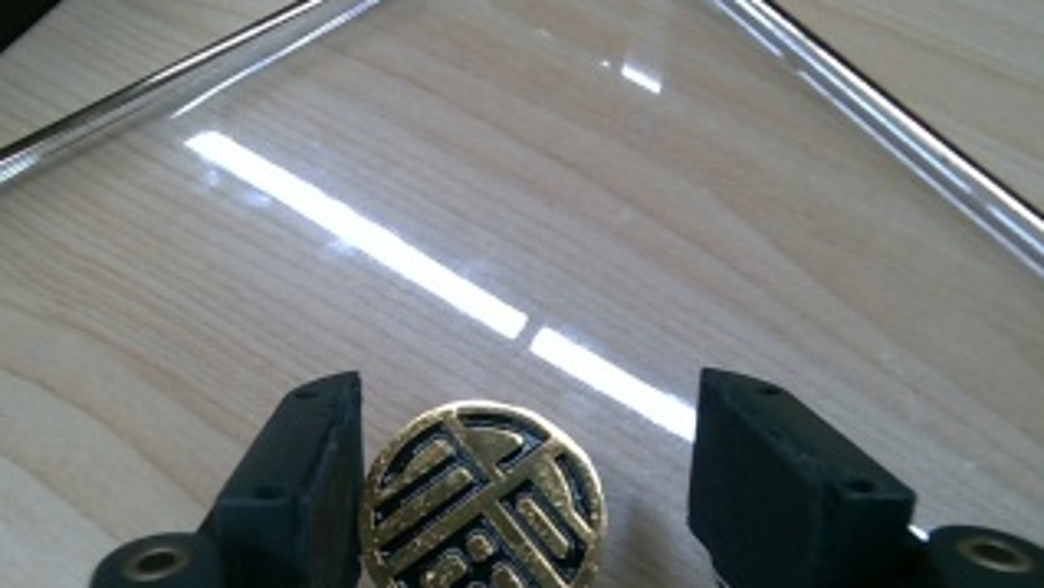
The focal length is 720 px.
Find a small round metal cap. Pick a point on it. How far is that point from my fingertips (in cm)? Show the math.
Where the fingertips would meet: at (527, 416), depth ≈ 11.2 cm
Small round metal cap: at (484, 517), depth ≈ 8.7 cm
Ahead = object depth − fingertip depth = 8.7 − 11.2 = -2.5 cm
Right of the fingertips ≈ -0.7 cm
Down from the fingertips ≈ 1.1 cm
Distance = √(ahead² + right² + down²) = √((-2.5)² + (-0.7)² + 1.1²) = 2.8 cm
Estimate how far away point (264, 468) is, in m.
0.072
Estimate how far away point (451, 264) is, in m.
0.144
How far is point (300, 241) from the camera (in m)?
0.147
